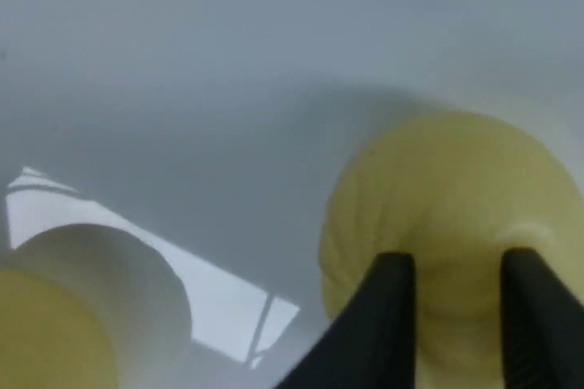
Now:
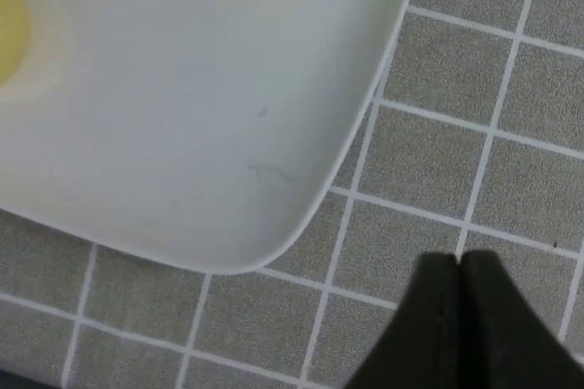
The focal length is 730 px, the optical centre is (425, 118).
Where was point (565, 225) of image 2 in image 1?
out of view
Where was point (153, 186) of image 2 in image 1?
out of view
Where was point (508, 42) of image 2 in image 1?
out of view
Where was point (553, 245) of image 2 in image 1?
out of view
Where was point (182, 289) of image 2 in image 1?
out of view
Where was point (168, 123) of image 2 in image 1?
out of view
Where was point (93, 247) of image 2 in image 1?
out of view
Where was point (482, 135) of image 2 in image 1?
out of view
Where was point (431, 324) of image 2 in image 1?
on the gripper
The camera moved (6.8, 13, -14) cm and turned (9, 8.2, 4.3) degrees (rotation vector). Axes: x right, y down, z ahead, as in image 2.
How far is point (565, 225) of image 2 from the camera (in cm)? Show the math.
Match in image 1: out of view, so can't triangulate
Depth by eye ≈ 29.6 cm
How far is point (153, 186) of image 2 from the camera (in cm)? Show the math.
Match in image 1: out of view, so can't triangulate
Depth by eye ≈ 30.0 cm
